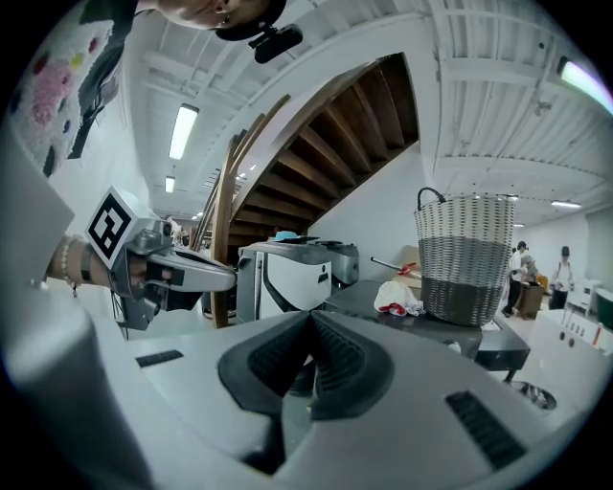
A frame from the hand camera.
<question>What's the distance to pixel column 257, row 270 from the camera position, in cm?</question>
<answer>91.6</answer>
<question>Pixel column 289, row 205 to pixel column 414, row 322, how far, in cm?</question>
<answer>177.7</answer>
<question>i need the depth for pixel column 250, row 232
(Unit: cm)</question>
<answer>184.9</answer>
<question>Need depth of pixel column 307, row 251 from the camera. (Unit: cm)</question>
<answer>90.8</answer>
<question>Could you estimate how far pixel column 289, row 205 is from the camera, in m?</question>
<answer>1.869</answer>
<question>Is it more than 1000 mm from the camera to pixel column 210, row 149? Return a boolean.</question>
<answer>True</answer>
